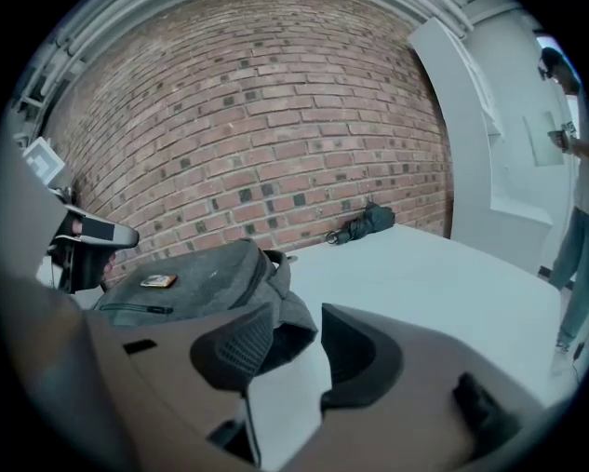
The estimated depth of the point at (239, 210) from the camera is 18 inches.
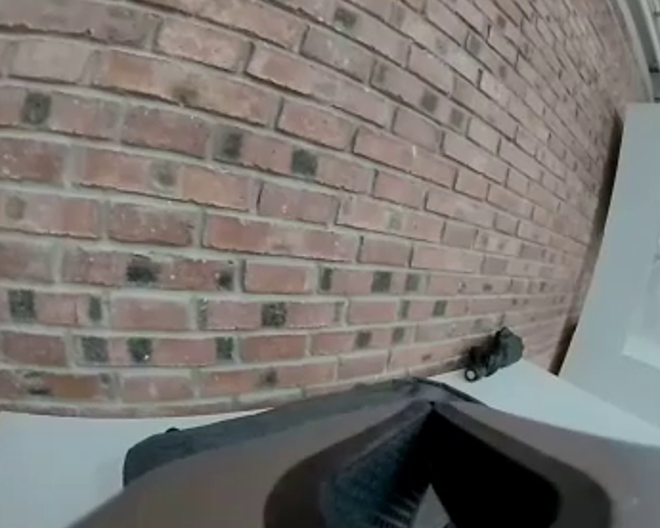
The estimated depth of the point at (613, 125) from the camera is 33 inches.
